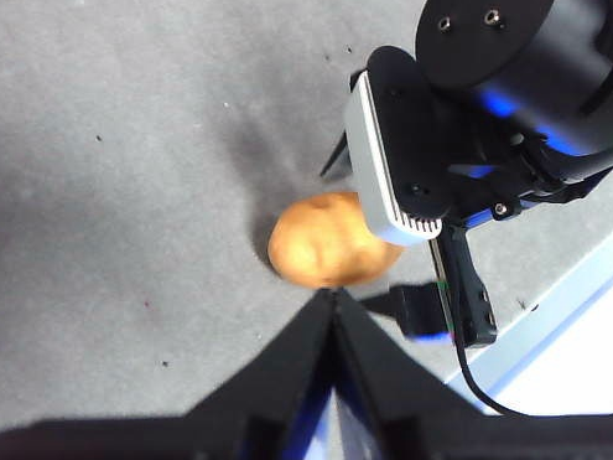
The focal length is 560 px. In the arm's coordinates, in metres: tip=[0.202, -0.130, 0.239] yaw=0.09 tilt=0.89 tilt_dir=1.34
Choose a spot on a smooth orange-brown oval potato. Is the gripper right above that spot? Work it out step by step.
Smooth orange-brown oval potato: pixel (323, 247)
Spot straight below the gripper: (187, 423)
Gap right in the image ≈ 0.064 m
Gap up in the image ≈ 0.097 m
Image right, in the arm's axes = (cos(yaw), sin(yaw)) = (cos(0.09), sin(0.09)) = (0.996, 0.090)
Image up, in the arm's axes = (-sin(yaw), cos(yaw)) = (-0.090, 0.996)
Move = gap right · image right + gap up · image up = 0.064 · (0.996, 0.090) + 0.097 · (-0.090, 0.996) = (0.055, 0.102) m
Target = tip + move = (0.202, -0.130) + (0.055, 0.102) = (0.257, -0.028) m
Distance to move = √(0.055² + 0.102²) = 0.116 m
Lined up (within 0.02 m)? 0.116 ≥ 0.02, so no
